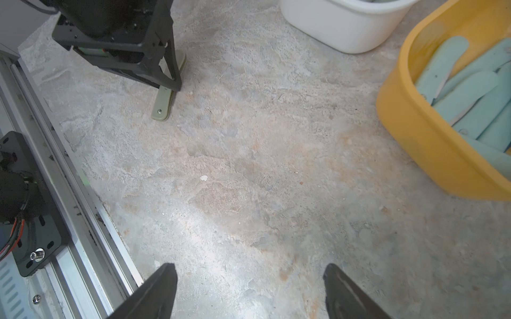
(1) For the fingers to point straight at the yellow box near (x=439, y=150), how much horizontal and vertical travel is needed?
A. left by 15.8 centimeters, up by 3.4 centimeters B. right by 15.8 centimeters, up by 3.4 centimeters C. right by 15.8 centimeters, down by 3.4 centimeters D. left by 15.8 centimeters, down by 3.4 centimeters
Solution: B
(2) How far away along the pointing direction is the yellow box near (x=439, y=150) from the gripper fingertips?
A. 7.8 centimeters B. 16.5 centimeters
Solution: A
